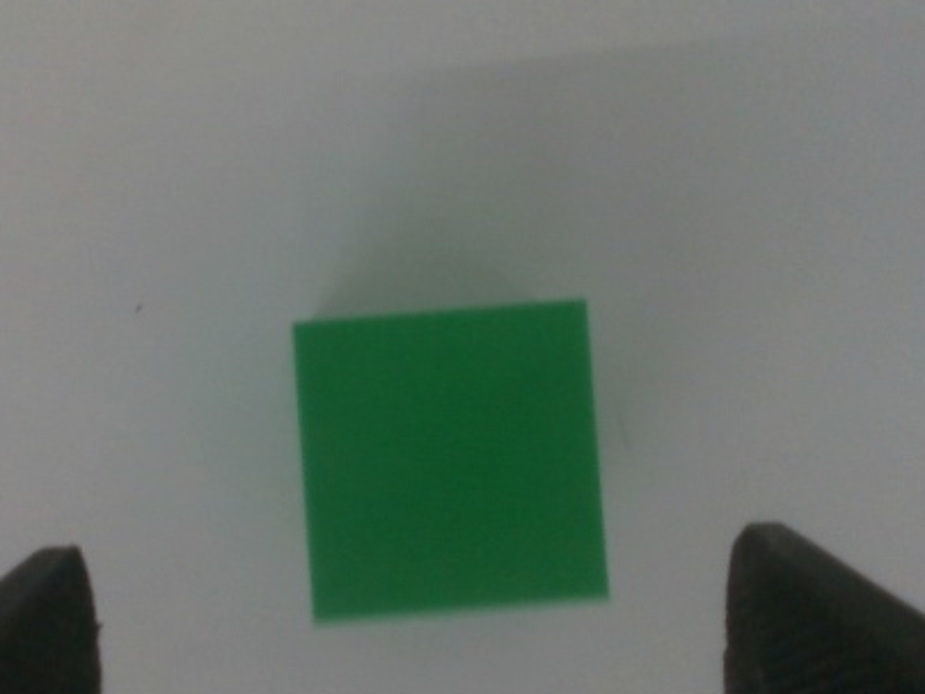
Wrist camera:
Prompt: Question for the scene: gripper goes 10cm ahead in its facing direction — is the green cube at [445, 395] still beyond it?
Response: no

